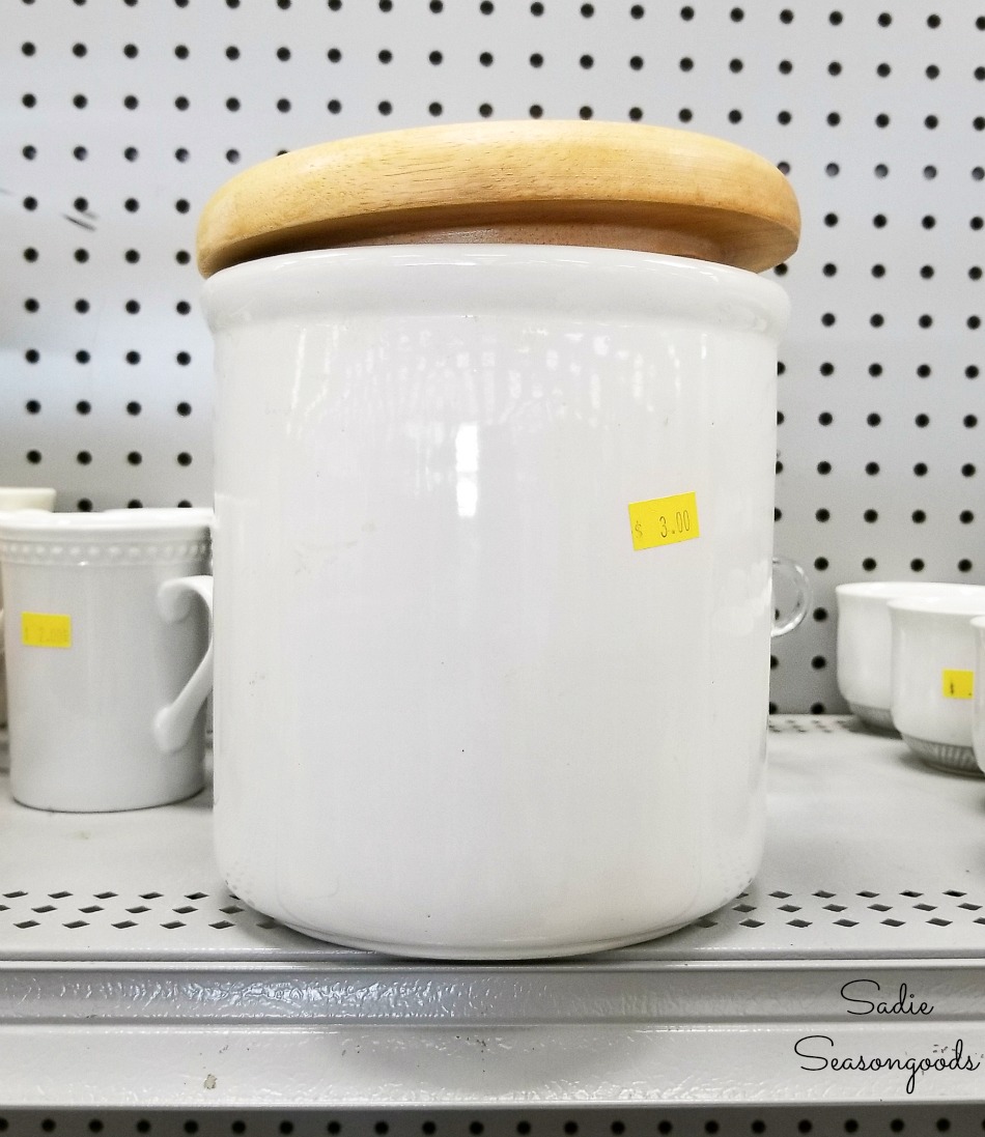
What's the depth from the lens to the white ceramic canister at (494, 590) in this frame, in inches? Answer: Depth: 16.4in.
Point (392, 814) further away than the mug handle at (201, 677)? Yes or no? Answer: no
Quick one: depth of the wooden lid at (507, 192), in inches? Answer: Close to 16.3in.
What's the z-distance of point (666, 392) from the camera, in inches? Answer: Roughly 16.7in from the viewpoint.
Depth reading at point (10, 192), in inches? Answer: Approximately 28.5in.
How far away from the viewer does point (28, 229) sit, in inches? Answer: Estimated at 28.6in.
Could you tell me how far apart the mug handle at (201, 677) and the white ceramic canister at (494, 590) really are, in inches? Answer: Straight line: 7.6in.
